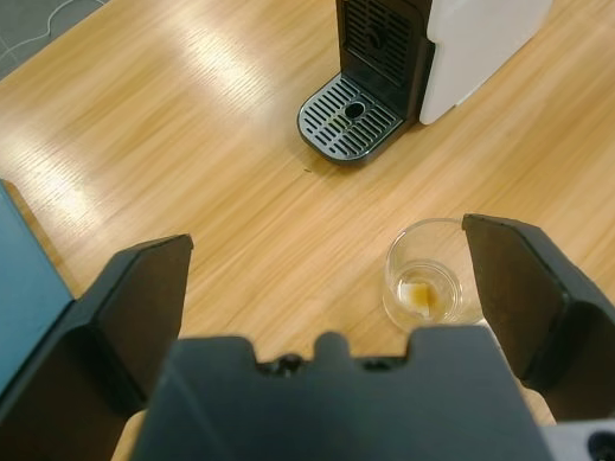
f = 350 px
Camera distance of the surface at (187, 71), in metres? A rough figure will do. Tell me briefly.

Looks like 0.42 m.

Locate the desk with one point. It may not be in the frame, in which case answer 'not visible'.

(216, 108)

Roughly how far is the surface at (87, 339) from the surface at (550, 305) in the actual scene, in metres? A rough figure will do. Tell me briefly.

My estimate is 0.10 m.

